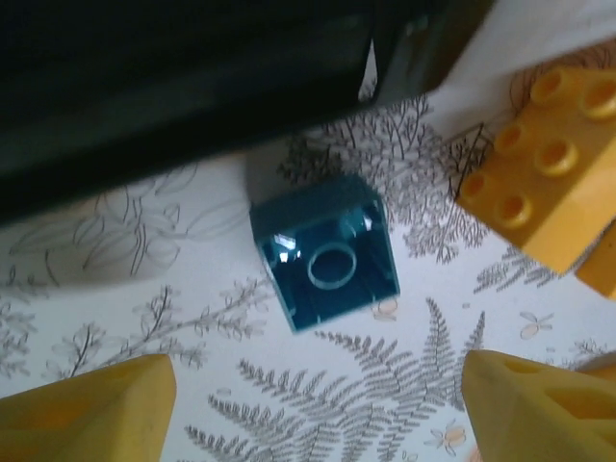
If you convert top-origin pixel y to y-up coordinates using y' = height - y, which has the smaller y', the small blue plastic lego brick at column 325, row 252 or the orange studded plastic brick at column 544, row 178?
the small blue plastic lego brick

On the horizontal interval spanning the centers of the small blue plastic lego brick at column 325, row 252 and the orange studded plastic brick at column 544, row 178, which end, left or right, is the orange studded plastic brick at column 544, row 178 at?
right

Suppose the camera were aimed squarely at the small blue plastic lego brick at column 325, row 252. Which way, right or left, should it pan to center the orange studded plastic brick at column 544, row 178?
right

